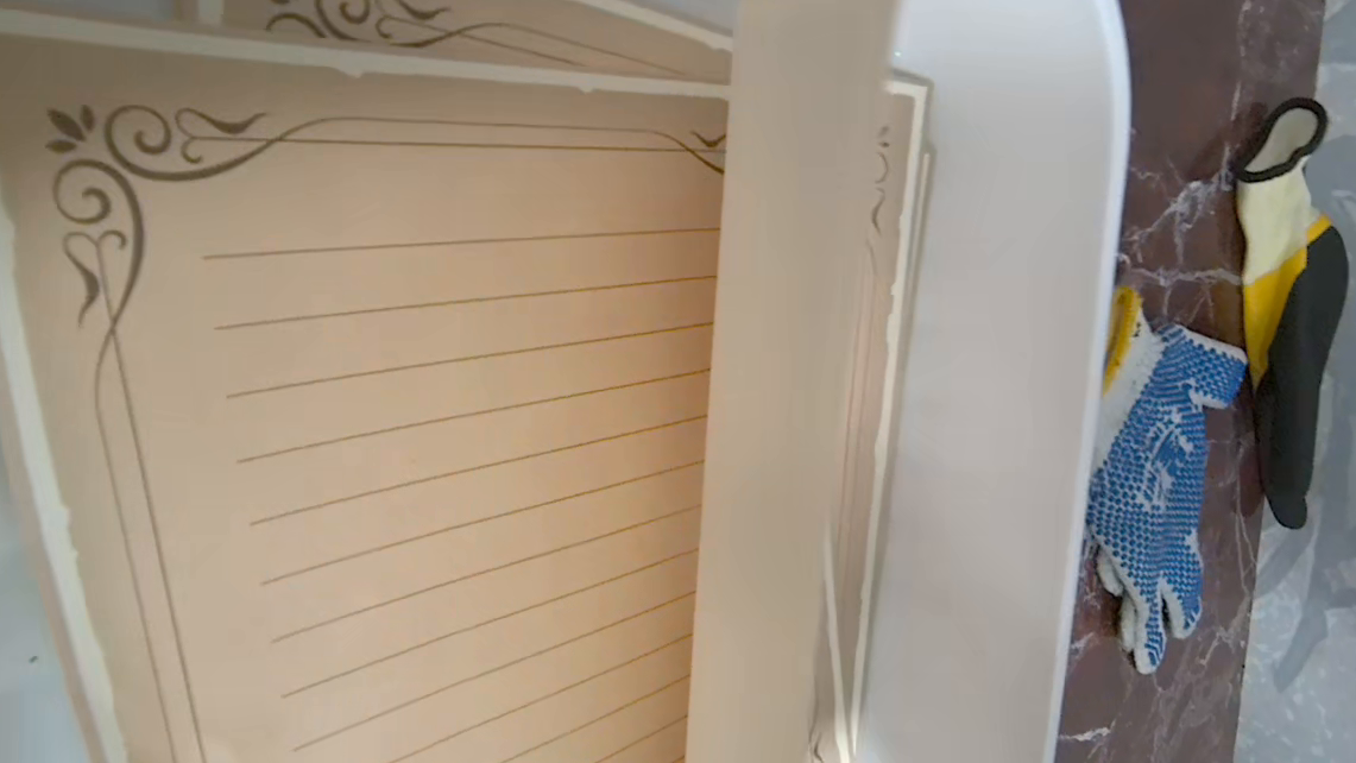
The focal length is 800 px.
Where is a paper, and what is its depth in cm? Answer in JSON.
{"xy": [342, 282], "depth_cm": 16.2}
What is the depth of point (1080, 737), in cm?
41.3
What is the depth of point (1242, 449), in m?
0.49
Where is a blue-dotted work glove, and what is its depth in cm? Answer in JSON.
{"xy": [1174, 376], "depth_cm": 39.9}
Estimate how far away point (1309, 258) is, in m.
0.45
